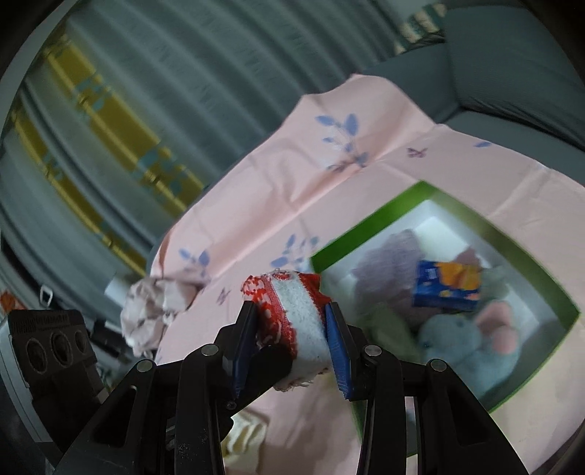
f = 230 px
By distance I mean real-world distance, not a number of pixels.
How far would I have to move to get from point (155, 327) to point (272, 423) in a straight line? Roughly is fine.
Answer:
around 58 cm
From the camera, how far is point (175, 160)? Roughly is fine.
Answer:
around 94 cm
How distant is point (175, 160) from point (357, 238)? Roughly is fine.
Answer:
around 100 cm
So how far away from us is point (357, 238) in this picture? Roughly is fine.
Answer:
around 31 cm
